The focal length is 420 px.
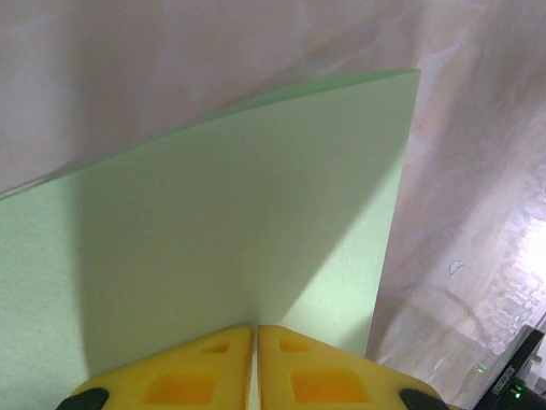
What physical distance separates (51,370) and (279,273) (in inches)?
1.73

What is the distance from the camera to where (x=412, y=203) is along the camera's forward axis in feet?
0.422

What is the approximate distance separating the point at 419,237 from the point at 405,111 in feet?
0.205

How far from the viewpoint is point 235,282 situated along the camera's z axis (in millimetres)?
79

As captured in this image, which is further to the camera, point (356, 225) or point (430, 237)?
point (430, 237)

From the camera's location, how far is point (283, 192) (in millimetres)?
78

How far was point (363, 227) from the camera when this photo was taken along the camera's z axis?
9.9 cm

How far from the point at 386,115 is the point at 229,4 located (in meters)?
0.043

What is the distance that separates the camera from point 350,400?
0.072 m

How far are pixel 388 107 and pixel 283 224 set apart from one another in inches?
1.29

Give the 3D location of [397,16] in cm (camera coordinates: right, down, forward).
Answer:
(2.6, -3.9, 8.8)

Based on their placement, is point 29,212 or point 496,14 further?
point 496,14

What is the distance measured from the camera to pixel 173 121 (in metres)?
0.060

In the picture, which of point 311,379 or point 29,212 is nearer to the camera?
point 29,212

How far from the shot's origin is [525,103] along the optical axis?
0.551 ft

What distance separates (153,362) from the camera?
73mm

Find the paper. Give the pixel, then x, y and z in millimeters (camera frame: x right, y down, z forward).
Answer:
(234, 220), at (-7, 3, 73)

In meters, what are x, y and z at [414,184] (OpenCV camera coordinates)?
(0.041, -0.006, 0.125)
